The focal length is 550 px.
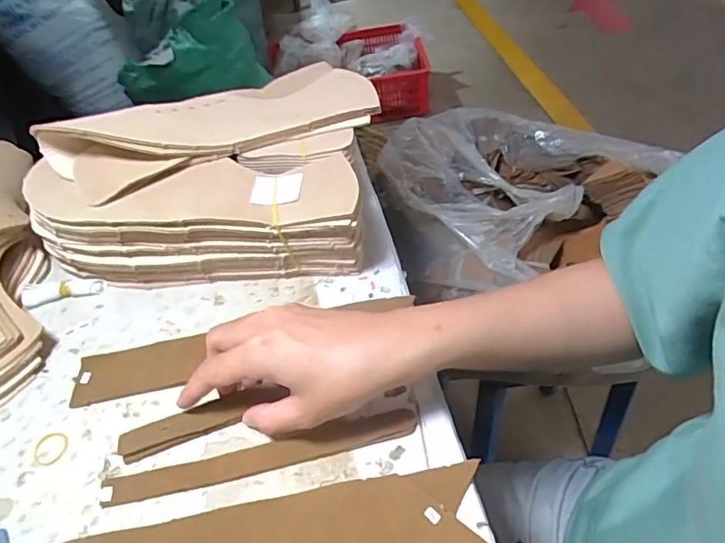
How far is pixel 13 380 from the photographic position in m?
0.38

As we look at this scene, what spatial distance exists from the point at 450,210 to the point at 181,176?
33.0 cm

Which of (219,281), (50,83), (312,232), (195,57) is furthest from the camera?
(50,83)

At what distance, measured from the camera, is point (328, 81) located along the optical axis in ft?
1.52

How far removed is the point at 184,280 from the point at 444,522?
10.44 inches

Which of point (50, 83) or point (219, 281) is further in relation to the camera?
point (50, 83)

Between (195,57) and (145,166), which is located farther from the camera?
(195,57)

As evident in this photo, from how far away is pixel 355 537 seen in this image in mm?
296

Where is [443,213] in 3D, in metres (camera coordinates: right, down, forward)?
(0.093, -0.066, 0.621)

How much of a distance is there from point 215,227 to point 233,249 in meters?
0.03

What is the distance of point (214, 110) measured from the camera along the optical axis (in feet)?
1.48

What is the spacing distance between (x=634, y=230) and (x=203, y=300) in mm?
311

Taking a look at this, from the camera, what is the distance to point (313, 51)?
211.8cm

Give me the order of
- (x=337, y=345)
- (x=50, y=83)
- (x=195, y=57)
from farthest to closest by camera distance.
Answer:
(x=50, y=83), (x=195, y=57), (x=337, y=345)

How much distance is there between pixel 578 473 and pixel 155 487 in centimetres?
37.4

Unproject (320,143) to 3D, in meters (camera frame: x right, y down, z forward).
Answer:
(-0.033, -0.100, 0.428)

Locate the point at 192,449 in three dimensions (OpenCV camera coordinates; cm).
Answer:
(-10.7, 11.2, 34.4)

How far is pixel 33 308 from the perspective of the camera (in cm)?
43.3

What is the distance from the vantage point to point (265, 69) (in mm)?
1859

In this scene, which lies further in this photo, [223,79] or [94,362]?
[223,79]

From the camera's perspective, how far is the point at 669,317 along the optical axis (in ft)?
0.98

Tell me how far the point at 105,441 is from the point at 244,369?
0.13 meters

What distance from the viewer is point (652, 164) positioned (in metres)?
0.66
